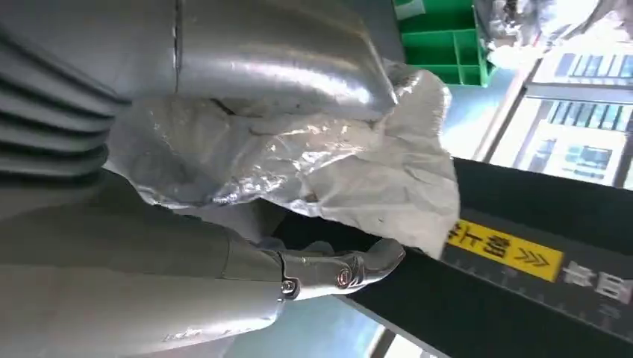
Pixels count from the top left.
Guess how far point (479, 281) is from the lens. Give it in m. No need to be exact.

0.21

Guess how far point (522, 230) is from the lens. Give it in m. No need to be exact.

0.22

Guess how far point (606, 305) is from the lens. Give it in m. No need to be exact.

0.18

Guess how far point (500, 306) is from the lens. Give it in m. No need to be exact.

0.20

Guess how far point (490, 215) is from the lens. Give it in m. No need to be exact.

0.23

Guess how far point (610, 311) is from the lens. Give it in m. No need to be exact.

0.17

